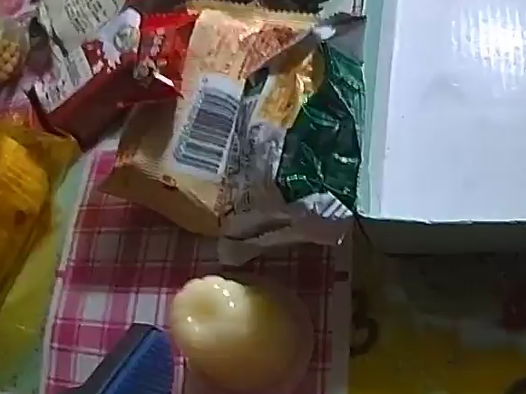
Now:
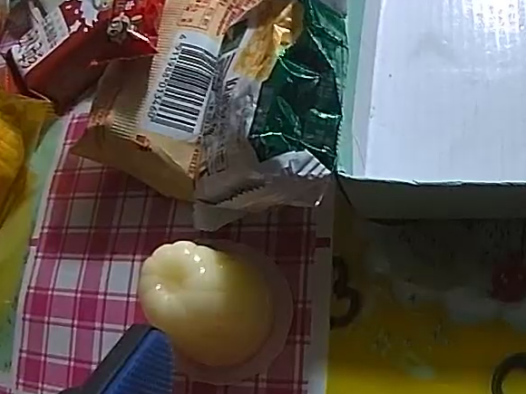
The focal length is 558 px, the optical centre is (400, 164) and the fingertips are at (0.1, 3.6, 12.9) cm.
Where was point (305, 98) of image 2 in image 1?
[327, 144]
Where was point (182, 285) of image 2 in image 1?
[212, 317]
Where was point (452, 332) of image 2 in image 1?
[465, 358]
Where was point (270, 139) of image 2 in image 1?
[295, 182]
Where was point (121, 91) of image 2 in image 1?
[147, 133]
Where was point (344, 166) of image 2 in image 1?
[362, 205]
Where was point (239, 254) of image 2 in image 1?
[263, 287]
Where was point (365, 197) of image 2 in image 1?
[382, 234]
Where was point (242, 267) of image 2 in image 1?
[267, 300]
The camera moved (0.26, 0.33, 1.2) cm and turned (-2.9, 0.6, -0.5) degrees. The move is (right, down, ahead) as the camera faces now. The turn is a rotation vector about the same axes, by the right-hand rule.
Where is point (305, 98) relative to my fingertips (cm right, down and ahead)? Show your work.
Match in image 1: (327, 144)
Lens distortion: small
Corrected for the turn = (327, 144) rotated by (2.9, -0.6, 0.5) degrees = (321, 115)
Parallax in y = 115 - 98 = 17 px
Pixels from centre = 115 - 164 = -49 px
Depth = (focal length * move down - pixels from centre * move ahead) / parallax = (558 * 0.33 - (-49) * 1.2) / 17 = (184.14 - (-58.8)) / 17 = 242.94 / 17 = 14.3 cm
Right of the camera = (x - centre x) * depth / focal length = (305 - 400) * 14.3 / 558 = -2.4 cm
Down from the camera = (y - centre y) * depth / focal length = (98 - 164) * 14.3 / 558 = -1.7 cm
Offset = (right, down, depth) - fingertips = (-2.4, -1.7, 14.3) - (0.1, 3.6, 12.9) = (-2.5, -5.3, 1.4) cm
Would closing now pinch that exact spot? no
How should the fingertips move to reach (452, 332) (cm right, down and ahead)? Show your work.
Match in image 1: (465, 358)
Lens distortion: small
Corrected for the turn = (465, 358) rotated by (2.9, -0.6, 0.5) degrees = (457, 327)
Parallax in x = 457 - 452 = 5 px, too small to triangulate
Estimated depth ~ 16.2 cm
Right of the camera ~ 1.6 cm
Down from the camera ~ 5.1 cm
Offset = (right, down, depth) - fingertips = (1.6, 5.1, 16.2) - (0.1, 3.6, 12.9) = (1.5, 1.5, 3.3) cm
Would closing now pinch that exact spot? no
